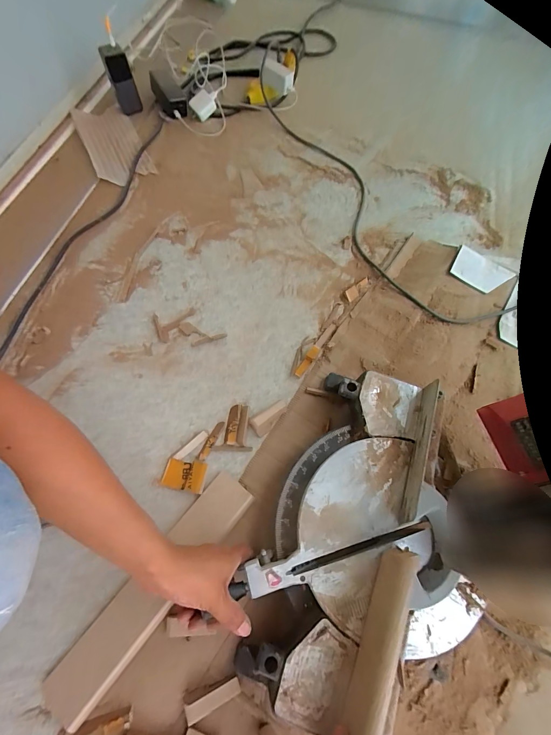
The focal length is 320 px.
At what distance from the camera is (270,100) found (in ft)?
2.813

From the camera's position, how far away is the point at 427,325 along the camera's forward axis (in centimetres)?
63.8

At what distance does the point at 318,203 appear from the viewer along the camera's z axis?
75.8 centimetres

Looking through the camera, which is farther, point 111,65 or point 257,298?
point 111,65

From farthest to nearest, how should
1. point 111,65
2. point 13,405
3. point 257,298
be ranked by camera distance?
point 111,65
point 257,298
point 13,405

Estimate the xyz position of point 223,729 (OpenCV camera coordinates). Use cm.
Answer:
(-6.5, 45.4, 40.6)

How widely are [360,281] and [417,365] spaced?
20.7 centimetres

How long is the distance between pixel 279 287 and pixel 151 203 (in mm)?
374

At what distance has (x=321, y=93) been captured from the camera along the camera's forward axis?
2.701 ft

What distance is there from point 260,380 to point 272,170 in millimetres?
547

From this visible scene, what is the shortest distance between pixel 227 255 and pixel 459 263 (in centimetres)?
48.5

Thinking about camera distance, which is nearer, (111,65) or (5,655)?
(5,655)

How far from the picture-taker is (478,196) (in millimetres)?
763

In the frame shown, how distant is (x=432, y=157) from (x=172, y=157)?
847 mm

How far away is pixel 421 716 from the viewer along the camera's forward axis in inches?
16.41

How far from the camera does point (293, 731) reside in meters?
0.410

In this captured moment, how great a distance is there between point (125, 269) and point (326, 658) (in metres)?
0.737

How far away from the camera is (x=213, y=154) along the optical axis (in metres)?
0.828

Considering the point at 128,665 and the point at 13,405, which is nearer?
the point at 13,405

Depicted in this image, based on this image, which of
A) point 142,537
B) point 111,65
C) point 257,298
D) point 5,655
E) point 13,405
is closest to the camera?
point 13,405

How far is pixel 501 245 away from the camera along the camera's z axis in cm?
71.3

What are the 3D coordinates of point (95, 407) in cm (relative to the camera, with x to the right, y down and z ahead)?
(-31.7, 7.1, 57.0)

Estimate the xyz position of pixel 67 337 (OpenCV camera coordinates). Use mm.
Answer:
(-396, -57, 615)
